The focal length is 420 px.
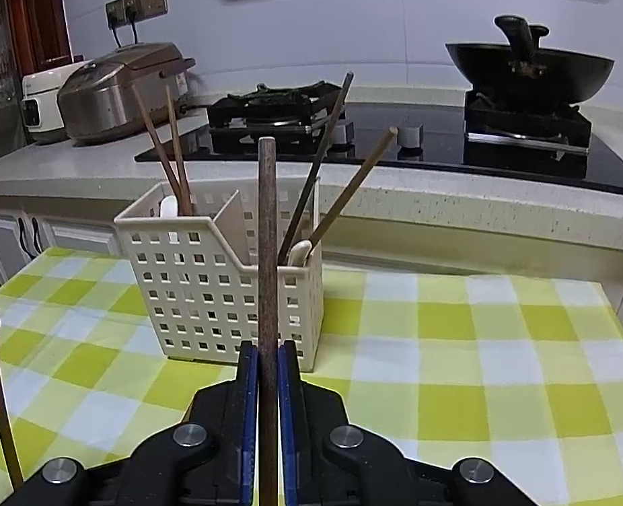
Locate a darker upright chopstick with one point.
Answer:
[265,226]

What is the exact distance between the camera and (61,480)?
59 millimetres

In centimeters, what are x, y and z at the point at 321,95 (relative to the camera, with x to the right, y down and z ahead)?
(2.2, -28.9, 72.8)

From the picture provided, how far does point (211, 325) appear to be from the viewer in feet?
1.089

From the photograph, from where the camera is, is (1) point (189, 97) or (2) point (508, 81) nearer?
(2) point (508, 81)

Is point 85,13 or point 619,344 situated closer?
point 619,344

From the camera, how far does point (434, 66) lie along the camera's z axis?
0.886m

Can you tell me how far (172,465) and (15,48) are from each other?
1642mm

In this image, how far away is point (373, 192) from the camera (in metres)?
0.453

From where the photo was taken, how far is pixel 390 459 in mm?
74

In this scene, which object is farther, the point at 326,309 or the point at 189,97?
the point at 189,97

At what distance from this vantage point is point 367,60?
3.067 ft

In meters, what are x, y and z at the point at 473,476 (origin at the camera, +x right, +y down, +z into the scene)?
(0.033, 0.043, 0.068)

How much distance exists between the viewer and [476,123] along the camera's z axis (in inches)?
22.89

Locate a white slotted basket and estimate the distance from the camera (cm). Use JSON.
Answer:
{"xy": [218, 294], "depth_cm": 31.3}

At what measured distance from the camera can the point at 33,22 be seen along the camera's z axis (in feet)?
3.590

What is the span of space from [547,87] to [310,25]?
2.119 feet

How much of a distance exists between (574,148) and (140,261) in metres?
0.605

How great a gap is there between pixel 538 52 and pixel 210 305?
0.521m
